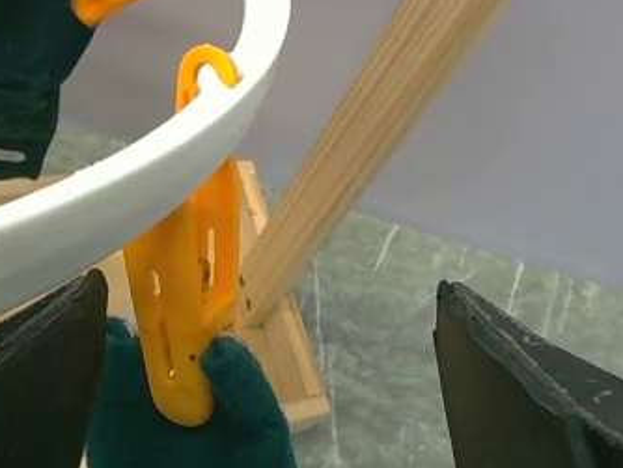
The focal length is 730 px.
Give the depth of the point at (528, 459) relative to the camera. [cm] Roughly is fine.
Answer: around 9 cm
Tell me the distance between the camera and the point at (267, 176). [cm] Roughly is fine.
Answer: around 73 cm
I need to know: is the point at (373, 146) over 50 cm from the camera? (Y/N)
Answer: N
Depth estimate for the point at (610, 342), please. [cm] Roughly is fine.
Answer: around 79 cm
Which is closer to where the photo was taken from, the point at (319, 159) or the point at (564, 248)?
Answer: the point at (319, 159)
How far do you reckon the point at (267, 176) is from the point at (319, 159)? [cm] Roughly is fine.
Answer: around 26 cm
